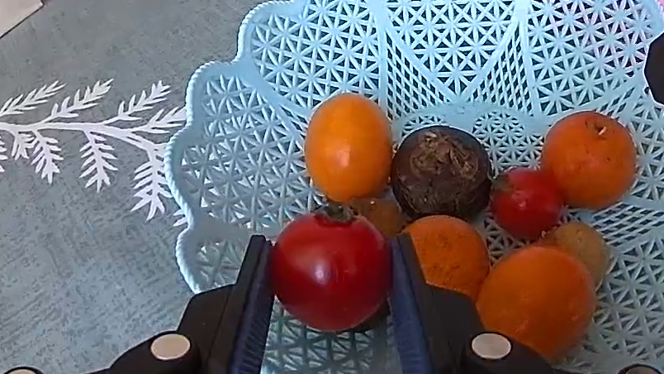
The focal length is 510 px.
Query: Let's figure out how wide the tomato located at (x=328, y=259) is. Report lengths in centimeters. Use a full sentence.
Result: The tomato located at (x=328, y=259) is roughly 2.9 centimetres across.
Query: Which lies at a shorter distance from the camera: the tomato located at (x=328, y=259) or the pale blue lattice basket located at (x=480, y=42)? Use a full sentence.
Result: From the camera's viewpoint, the closer of the tomato located at (x=328, y=259) and the pale blue lattice basket located at (x=480, y=42) is the tomato.
